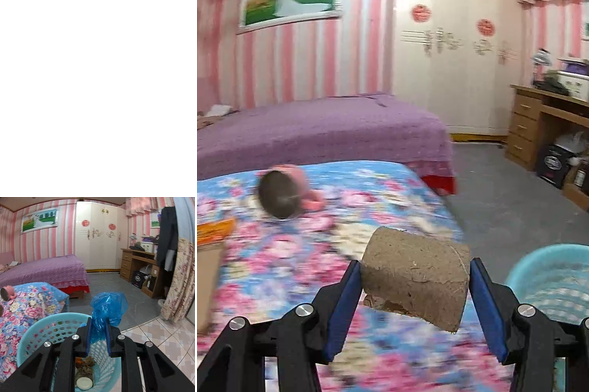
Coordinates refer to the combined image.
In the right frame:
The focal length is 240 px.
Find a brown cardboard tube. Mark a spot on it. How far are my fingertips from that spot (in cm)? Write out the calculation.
Where the fingertips would meet: at (413, 268), depth ~ 13.1 cm
Brown cardboard tube: at (416, 279), depth ~ 11.2 cm
Ahead = object depth - fingertip depth = 11.2 - 13.1 = -1.9 cm
Right of the fingertips ~ 0.1 cm
Down from the fingertips ~ 0.0 cm
Straight-line distance = sqrt(ahead**2 + right**2 + down**2) = sqrt((-1.9)**2 + 0.1**2 + 0.0**2) = 1.9 cm
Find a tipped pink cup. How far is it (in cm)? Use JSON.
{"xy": [285, 193], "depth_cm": 32.1}
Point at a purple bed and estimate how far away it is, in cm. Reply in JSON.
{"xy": [291, 133], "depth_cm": 90.2}
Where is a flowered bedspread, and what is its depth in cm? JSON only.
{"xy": [279, 269], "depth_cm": 23.3}
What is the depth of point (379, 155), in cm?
101.8
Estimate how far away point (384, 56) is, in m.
2.46
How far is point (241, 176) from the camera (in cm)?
40.1
